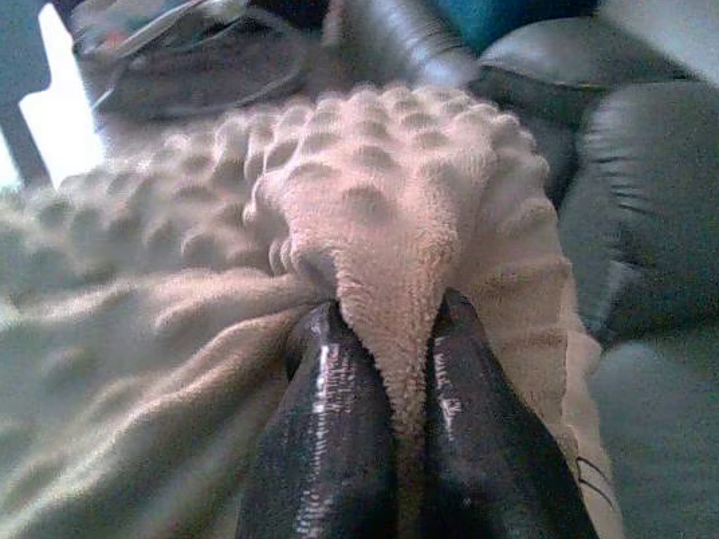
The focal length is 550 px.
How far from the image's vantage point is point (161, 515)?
81 mm

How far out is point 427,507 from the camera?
0.063 m

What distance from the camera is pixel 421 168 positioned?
0.121m

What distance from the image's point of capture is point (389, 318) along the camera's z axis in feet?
0.249

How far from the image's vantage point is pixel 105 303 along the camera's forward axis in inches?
4.41

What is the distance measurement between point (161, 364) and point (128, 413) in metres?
0.011

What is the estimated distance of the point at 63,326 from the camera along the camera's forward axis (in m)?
0.110

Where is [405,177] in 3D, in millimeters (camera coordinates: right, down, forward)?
(10, -20, 121)

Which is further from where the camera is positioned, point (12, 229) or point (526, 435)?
point (12, 229)

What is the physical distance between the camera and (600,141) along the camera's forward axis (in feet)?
2.070

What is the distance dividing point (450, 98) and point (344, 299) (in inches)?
4.45

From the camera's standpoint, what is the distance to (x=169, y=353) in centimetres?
10.3

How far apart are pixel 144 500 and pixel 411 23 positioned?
3.901 ft

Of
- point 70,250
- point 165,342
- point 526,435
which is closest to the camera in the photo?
point 526,435

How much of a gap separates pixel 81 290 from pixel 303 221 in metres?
0.071

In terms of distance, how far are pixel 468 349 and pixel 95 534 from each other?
0.060m

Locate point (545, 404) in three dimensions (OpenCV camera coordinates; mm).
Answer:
(35, 26, 103)

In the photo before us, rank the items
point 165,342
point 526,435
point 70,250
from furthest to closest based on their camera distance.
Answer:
point 70,250, point 165,342, point 526,435

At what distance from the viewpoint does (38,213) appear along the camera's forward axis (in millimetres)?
159

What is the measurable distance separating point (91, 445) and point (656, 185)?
58.1cm

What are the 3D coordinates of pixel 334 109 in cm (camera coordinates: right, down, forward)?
(-0.7, -4.8, 16.2)

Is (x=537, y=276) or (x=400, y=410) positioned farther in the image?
(x=537, y=276)

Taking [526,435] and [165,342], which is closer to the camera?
[526,435]
